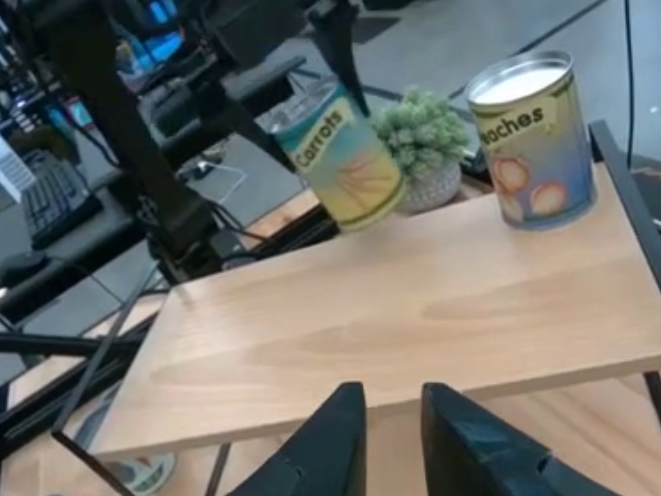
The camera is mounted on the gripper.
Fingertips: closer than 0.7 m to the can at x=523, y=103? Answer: yes
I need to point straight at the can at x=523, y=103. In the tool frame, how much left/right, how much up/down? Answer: right by 0.094 m, up by 0.048 m
